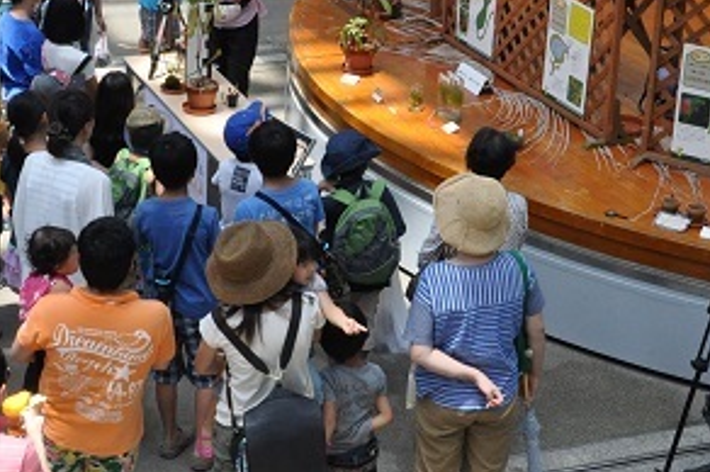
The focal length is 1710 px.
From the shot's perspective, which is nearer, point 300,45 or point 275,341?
point 275,341

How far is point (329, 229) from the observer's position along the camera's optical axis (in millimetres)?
6830

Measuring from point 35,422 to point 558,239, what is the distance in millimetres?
3448

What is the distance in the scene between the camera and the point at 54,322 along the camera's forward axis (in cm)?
558

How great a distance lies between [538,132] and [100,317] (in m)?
3.74

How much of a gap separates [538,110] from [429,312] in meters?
3.30

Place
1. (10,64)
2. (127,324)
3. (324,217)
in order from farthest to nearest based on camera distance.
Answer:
1. (10,64)
2. (324,217)
3. (127,324)

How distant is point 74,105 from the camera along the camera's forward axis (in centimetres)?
670

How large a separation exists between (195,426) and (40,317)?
175 cm

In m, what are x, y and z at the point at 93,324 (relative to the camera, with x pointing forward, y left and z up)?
(5.58, 0.86, -0.29)

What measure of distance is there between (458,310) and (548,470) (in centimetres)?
161

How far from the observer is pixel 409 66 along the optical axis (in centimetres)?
970

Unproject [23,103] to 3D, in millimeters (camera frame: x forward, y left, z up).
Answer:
(6870, 1344, 536)

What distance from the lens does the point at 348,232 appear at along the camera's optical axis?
22.3 ft

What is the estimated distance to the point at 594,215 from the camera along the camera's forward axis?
7878 millimetres

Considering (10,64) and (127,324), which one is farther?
(10,64)

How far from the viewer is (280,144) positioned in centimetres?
651

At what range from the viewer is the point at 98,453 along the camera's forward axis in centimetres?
577

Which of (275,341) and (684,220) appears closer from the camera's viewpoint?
(275,341)

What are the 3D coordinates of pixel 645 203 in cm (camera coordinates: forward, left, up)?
(806, -137, 16)

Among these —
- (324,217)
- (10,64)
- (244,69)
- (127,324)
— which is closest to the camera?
(127,324)

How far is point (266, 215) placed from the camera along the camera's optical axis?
21.1ft

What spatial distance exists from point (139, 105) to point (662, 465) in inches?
109
